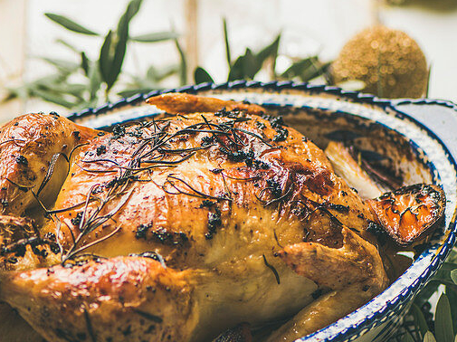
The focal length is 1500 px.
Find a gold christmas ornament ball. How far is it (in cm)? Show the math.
Position in the image: (383, 63)
Edge pixels: (339, 54), (428, 73)
Apparent size = √((428 − 339)² + (73 − 54)²) = 91 px
Actual size ≈ 5.2 cm
Distance from the camera = focal length × actual size ÷ apparent size = 1500 × 5.2 ÷ 91 = 85.7 cm
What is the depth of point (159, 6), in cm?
102.5
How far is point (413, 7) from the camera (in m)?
1.01
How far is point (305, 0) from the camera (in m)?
1.03
